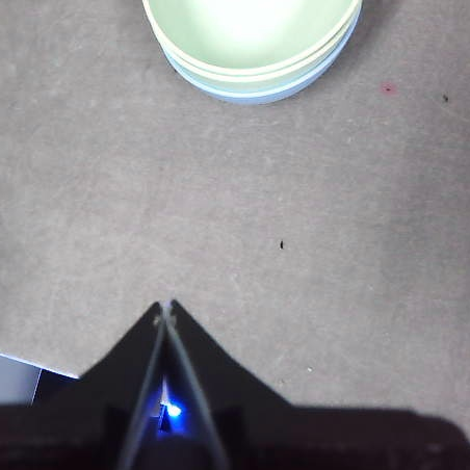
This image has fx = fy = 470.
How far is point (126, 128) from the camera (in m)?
0.383
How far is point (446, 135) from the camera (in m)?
0.319
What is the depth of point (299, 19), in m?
0.346
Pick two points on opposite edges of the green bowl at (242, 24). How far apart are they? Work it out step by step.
True span ~ 11.1 cm
Edges: (152, 25), (343, 25)
Span in pixels = 343 - 152 = 191 px
